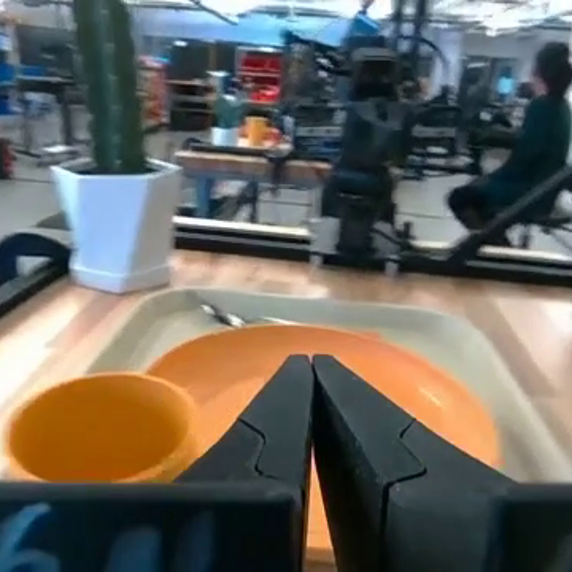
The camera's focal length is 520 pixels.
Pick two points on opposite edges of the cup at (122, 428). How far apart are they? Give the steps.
True size ≈ 7.7 cm
Opposite edges: (7, 428), (193, 428)
Apparent size = 193 − 7 = 186 px
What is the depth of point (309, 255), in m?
0.768
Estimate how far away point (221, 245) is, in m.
0.784
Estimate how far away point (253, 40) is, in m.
4.069
